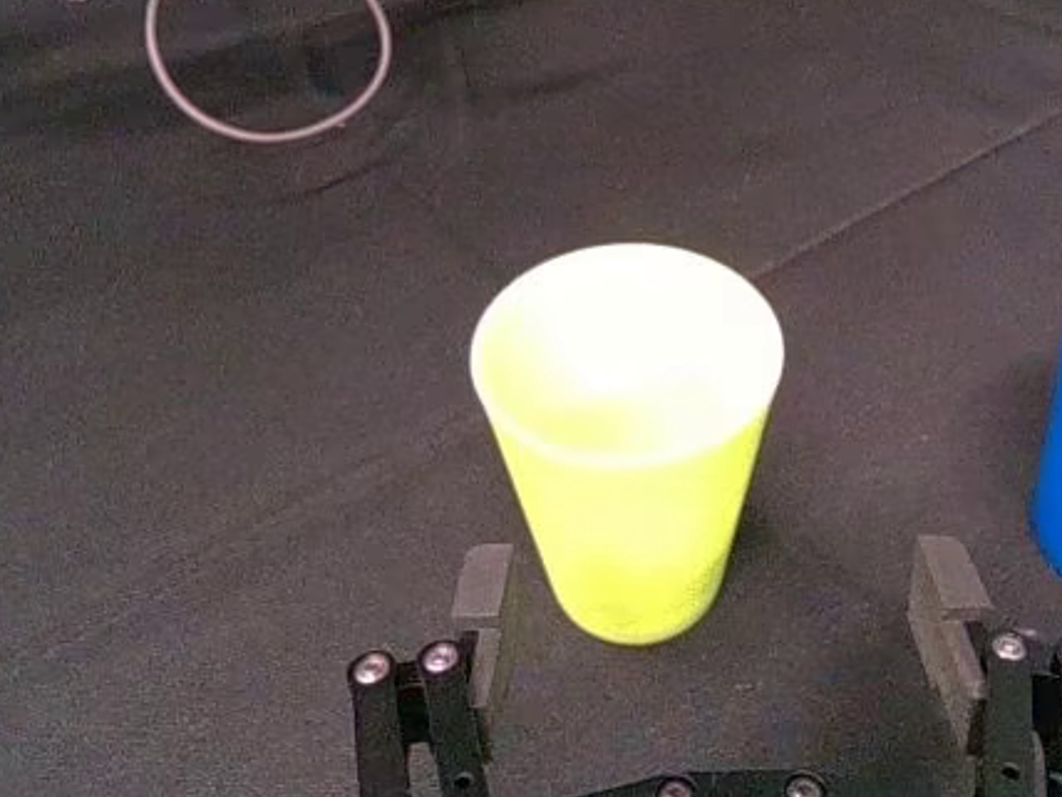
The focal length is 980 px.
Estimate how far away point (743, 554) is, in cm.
25.7
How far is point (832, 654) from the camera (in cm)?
23.5
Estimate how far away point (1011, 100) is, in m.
0.428
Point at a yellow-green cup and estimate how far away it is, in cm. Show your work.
Position in the image: (629, 358)
Edge pixels: (585, 249), (717, 589)
Apparent span = √((717 − 585)² + (589 − 249)²) = 365 px
Actual span ≈ 8.6 cm
Distance from the camera = focal length × actual span / apparent span = 980 × 8.6 / 365 = 23.1 cm
